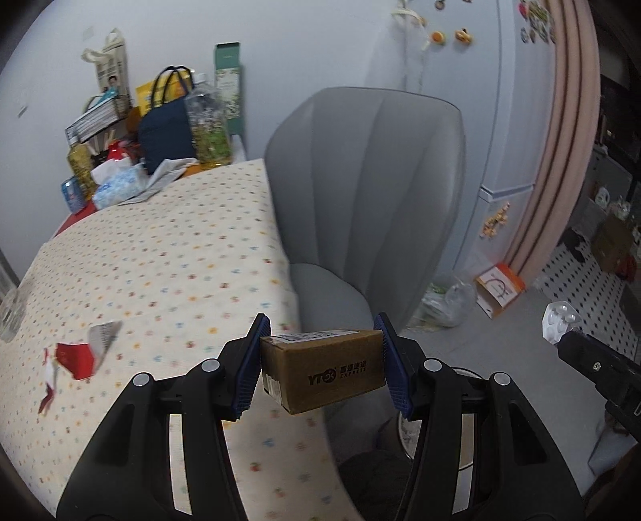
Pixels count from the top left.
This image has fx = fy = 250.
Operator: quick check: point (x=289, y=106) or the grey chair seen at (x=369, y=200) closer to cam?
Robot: The grey chair seen at (x=369, y=200)
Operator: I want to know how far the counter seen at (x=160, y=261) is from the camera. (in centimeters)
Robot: Approx. 27.4 cm
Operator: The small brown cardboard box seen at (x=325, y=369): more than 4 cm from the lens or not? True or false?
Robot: True
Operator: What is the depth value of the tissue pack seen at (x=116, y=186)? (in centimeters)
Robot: Approx. 40.8 cm
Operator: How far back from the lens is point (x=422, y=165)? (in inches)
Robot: Approx. 14.2 in
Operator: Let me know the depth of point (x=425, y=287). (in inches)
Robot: Approx. 15.3 in
